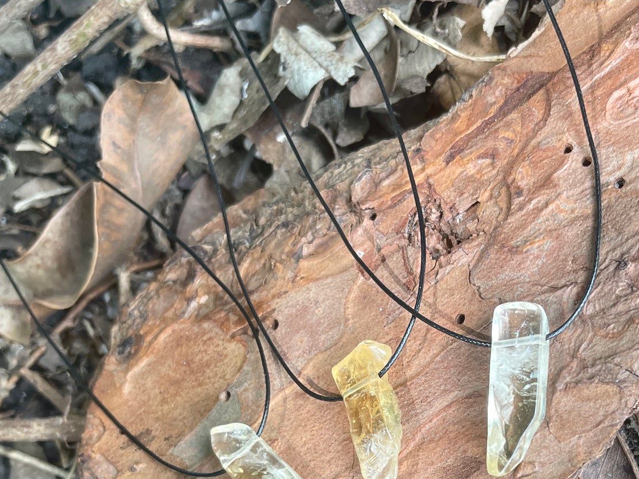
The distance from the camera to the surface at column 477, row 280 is 0.227 meters.
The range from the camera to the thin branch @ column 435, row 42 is 0.251 meters.
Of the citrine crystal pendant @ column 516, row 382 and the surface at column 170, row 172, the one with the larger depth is the surface at column 170, row 172.
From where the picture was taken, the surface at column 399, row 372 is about 0.230 meters away.
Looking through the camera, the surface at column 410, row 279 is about 0.230 meters away.
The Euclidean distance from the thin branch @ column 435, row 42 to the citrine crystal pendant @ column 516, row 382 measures 0.086 meters.
